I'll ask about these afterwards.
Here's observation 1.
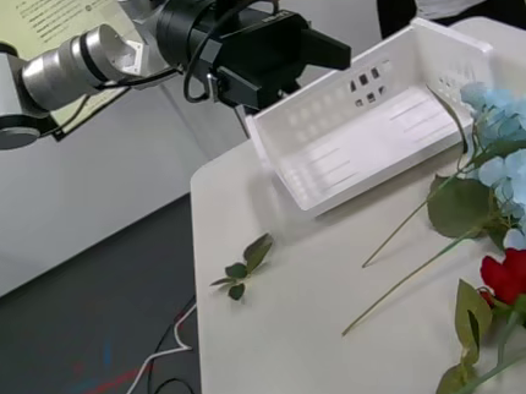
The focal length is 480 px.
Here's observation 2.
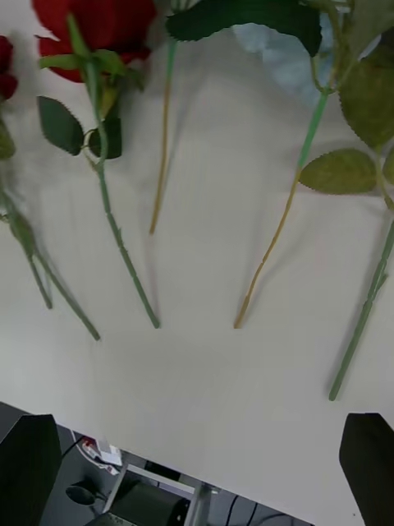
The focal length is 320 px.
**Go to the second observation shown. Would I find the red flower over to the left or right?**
Left.

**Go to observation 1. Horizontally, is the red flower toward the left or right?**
Right.

